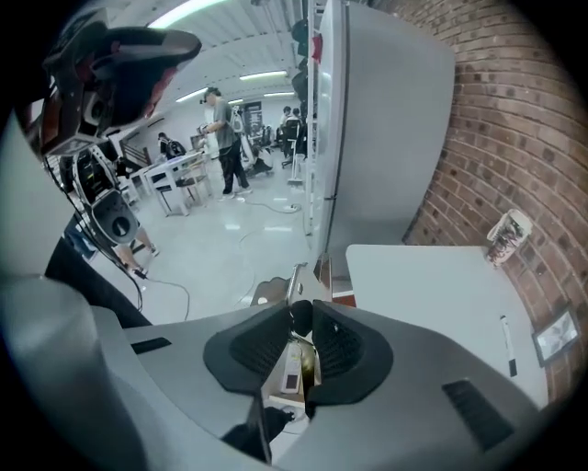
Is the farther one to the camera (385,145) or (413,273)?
(385,145)

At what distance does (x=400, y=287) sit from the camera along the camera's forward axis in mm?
208

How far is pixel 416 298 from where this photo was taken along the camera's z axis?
18.8cm

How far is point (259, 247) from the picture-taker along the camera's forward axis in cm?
127.3

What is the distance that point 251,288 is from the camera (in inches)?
38.07

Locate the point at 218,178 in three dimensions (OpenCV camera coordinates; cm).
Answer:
(-192.5, -131.9, 282.8)

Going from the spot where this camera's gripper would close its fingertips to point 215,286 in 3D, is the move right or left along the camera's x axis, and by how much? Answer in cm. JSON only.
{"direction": "left", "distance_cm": 66.3}

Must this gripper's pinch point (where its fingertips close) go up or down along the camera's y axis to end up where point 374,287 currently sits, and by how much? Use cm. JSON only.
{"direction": "down", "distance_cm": 3.7}

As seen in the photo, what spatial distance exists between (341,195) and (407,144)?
0.350 meters

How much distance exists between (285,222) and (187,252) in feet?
3.631

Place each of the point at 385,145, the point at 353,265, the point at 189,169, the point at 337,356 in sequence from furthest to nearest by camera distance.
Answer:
1. the point at 189,169
2. the point at 385,145
3. the point at 353,265
4. the point at 337,356

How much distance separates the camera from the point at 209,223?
5.144ft

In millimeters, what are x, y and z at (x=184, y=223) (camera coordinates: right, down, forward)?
(-1602, -159, 1577)

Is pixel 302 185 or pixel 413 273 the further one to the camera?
pixel 302 185

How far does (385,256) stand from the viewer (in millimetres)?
263

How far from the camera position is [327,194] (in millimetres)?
567

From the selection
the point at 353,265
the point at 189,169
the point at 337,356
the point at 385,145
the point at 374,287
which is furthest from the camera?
the point at 189,169

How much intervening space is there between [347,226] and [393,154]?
0.393 metres

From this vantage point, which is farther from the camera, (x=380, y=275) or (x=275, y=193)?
(x=275, y=193)

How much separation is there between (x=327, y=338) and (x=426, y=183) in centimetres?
78.8

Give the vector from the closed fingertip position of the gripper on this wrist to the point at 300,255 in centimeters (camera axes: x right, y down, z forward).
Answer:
(0.7, 13.0, 111.5)

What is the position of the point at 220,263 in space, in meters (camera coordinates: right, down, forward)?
(-0.711, 0.257, 1.124)

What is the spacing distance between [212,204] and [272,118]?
4.341 m

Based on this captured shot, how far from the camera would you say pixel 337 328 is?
0.074 m

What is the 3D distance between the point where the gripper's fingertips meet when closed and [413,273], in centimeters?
26.1

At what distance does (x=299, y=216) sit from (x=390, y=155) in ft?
4.126

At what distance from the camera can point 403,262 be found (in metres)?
0.248
